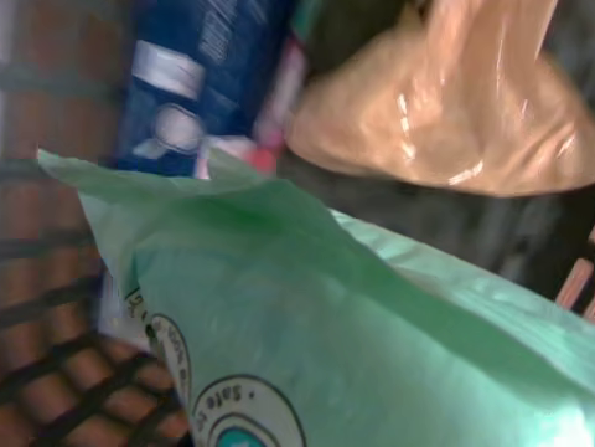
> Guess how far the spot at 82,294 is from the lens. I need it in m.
0.220 m.
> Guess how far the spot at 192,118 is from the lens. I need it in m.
0.165 m.
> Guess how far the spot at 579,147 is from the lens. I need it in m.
0.181 m.
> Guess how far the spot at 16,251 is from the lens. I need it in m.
0.182 m.
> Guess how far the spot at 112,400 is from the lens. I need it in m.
0.205 m.
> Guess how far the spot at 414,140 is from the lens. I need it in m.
0.186 m.
